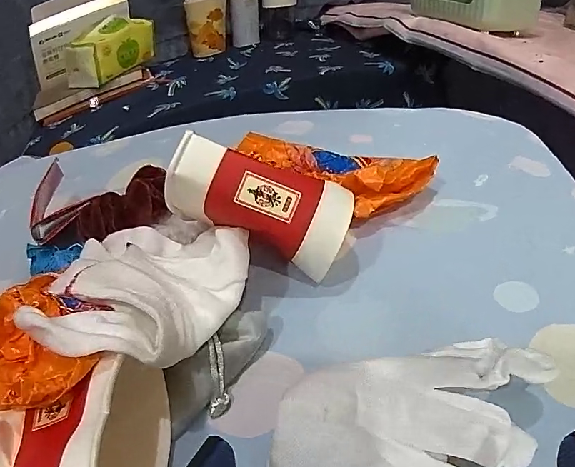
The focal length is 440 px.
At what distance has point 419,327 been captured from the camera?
0.653ft

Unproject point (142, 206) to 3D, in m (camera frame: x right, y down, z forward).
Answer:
(-0.084, -0.018, 0.247)

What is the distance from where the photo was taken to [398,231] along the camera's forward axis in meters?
0.262

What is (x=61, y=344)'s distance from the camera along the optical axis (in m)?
0.149

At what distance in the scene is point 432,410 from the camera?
13.2 cm

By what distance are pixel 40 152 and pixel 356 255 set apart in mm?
563

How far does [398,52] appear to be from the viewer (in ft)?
2.460

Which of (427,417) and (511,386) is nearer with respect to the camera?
(427,417)

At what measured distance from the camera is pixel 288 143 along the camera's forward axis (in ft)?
1.144

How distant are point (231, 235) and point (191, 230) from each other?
0.064 meters

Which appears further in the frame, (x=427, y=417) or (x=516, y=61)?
(x=516, y=61)

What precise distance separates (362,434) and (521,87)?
1.607 ft

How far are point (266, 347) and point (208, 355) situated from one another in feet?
0.097

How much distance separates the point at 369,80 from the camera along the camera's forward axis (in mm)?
700

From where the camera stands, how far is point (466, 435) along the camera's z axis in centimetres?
12.9

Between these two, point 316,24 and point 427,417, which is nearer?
point 427,417

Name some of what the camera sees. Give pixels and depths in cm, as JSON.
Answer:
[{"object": "white glove", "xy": [403, 443], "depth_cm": 12.6}, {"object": "tissue pack", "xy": [109, 51], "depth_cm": 67.5}, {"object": "orange wrapper", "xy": [32, 354], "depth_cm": 15.8}]

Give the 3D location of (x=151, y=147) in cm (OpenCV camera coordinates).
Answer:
(-13.6, -8.8, 42.1)
